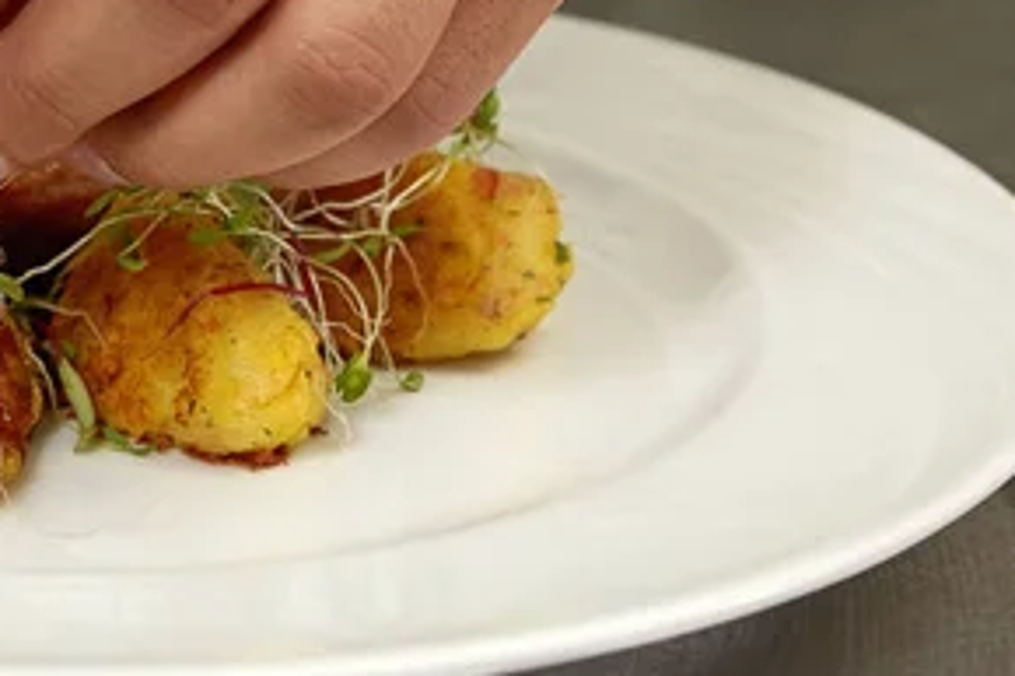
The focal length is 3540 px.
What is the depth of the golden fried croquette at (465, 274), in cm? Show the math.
Opposite edges: (474, 159), (474, 359)
Physical size ≈ 3.1 cm
Apparent size = 359 − 159 = 200 px
Depth = focal length × physical size ÷ apparent size = 3540 × 3.1 ÷ 200 = 54.9 cm
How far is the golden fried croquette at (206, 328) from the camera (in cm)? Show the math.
Opposite edges: (50, 345), (323, 345)
Physical size ≈ 4.0 cm
Apparent size = 323 − 50 = 273 px
Depth = focal length × physical size ÷ apparent size = 3540 × 4.0 ÷ 273 = 51.9 cm
